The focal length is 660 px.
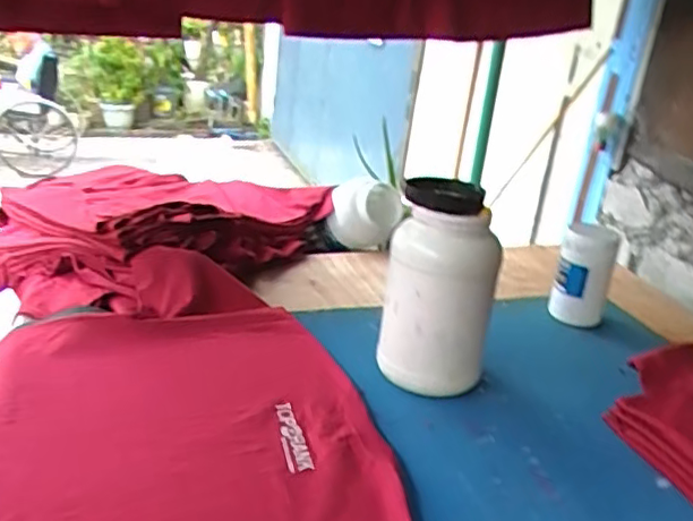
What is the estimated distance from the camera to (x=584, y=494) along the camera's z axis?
2.476 feet

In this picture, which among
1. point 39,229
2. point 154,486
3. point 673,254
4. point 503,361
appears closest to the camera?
point 154,486

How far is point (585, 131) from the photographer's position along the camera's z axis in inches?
77.12

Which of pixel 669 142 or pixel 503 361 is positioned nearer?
pixel 503 361

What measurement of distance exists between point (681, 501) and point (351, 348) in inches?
18.40

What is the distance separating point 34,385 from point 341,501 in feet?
1.434

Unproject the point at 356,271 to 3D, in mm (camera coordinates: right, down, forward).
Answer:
(20, 22, 1343)

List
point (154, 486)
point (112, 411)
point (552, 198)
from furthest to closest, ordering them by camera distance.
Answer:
1. point (552, 198)
2. point (112, 411)
3. point (154, 486)

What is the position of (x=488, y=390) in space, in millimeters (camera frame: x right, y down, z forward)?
(201, 183, 926)

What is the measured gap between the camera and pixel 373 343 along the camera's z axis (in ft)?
3.294

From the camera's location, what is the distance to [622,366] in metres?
1.070

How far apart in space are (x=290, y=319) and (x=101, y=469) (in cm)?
42.4

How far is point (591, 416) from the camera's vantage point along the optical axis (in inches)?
35.77

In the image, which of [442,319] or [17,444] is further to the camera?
[442,319]

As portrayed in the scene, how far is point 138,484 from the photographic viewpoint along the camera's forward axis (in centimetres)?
69.4

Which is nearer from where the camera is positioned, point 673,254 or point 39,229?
point 39,229

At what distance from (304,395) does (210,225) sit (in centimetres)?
44.8

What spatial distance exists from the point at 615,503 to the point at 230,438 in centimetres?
45.1

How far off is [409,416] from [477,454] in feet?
0.347

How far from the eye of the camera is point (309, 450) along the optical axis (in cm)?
77.4

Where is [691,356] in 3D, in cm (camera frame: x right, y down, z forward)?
(55.5, 15.4, 105.5)

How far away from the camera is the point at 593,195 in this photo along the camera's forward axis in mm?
1806

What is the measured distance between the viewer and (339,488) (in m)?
0.714
